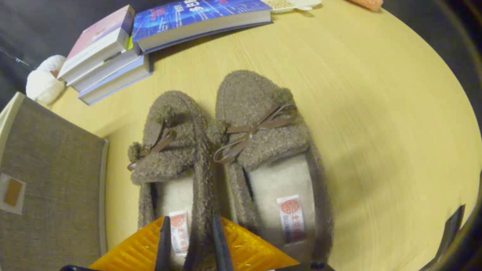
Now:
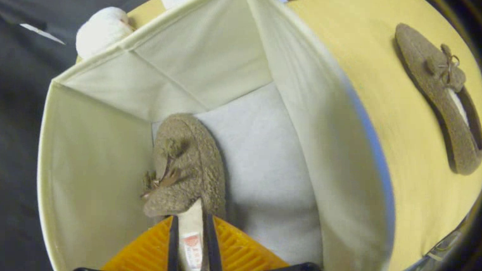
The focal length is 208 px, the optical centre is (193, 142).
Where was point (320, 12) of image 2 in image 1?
[181, 65]
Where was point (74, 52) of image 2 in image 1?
hidden
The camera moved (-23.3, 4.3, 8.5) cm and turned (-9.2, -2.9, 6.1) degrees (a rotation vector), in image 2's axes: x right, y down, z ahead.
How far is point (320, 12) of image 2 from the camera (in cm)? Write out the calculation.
Match in image 1: (181, 65)
Lens distortion: too large to triangulate
Depth ≈ 22.7 cm
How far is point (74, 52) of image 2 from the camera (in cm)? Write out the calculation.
Match in image 1: hidden, so can't triangulate
Depth ≈ 64.4 cm
